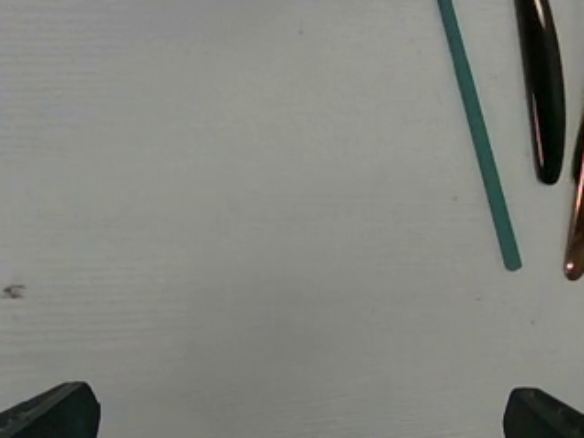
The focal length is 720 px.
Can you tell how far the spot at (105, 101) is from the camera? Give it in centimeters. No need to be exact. 29 cm
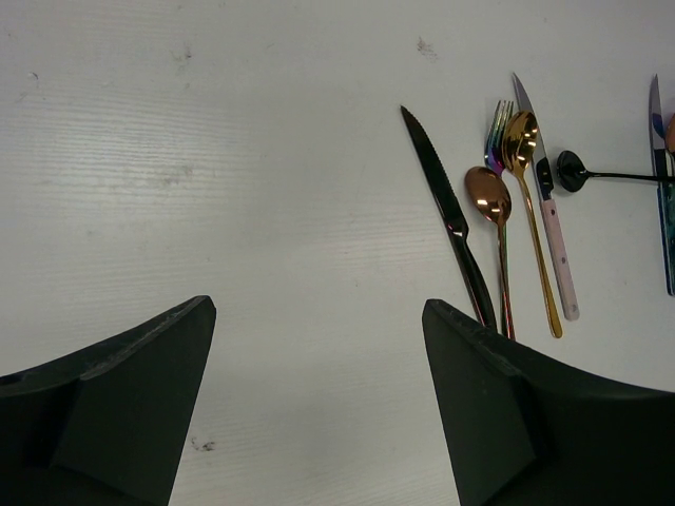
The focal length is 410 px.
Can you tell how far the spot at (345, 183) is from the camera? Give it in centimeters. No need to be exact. 32 cm
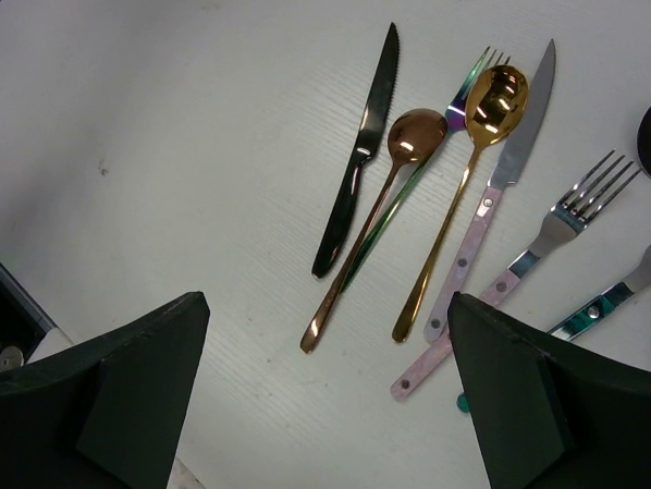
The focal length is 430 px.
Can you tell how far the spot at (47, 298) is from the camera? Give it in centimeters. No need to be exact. 40 cm
